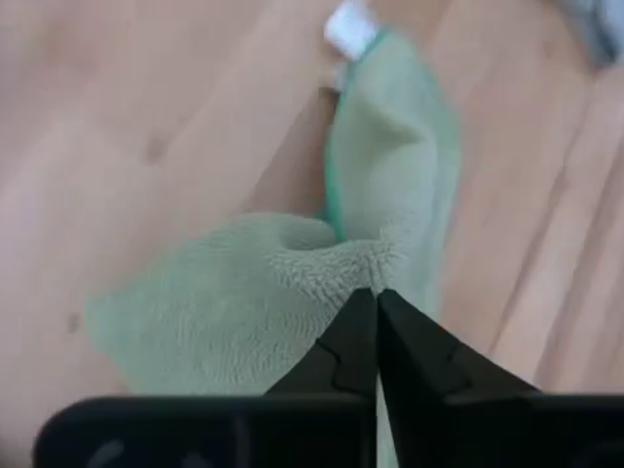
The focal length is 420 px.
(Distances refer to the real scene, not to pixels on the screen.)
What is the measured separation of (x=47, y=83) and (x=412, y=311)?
19.9cm

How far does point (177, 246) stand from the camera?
0.212 m

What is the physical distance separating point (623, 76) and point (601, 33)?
0.046m

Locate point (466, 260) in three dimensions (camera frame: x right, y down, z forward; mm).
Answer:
(102, 18, 272)

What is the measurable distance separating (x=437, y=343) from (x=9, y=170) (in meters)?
0.200

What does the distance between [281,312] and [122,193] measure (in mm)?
95

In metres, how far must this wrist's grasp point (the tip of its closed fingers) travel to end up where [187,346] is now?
0.121

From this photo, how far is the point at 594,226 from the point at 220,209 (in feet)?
0.933

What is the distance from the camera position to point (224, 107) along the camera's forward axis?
0.739ft

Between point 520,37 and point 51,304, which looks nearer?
point 51,304

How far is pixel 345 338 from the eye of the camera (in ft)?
0.248

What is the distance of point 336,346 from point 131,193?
167 millimetres

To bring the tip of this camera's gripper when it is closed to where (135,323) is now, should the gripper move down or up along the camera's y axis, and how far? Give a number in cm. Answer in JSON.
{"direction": "down", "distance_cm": 2.1}

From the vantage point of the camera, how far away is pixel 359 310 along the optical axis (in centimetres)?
9.0

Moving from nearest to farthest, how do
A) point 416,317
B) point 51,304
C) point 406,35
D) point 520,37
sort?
point 416,317, point 51,304, point 406,35, point 520,37

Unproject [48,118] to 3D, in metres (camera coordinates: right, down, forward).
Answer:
(-0.120, -0.052, 0.198)

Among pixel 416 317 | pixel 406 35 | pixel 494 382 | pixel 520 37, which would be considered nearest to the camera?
pixel 494 382

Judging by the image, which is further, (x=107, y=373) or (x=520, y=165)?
(x=520, y=165)

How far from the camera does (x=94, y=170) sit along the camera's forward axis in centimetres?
20.3

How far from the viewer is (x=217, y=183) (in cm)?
22.1

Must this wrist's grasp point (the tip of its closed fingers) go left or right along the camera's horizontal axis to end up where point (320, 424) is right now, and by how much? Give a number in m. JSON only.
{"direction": "left", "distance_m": 0.016}

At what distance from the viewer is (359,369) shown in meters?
0.064

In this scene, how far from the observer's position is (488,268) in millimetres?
277

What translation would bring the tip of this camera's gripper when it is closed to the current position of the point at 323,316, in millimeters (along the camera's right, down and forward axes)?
(-12, 16, 73)

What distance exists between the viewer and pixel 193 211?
216 millimetres

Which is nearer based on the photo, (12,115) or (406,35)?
(12,115)

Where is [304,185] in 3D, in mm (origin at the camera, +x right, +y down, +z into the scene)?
(-4, -27, 237)
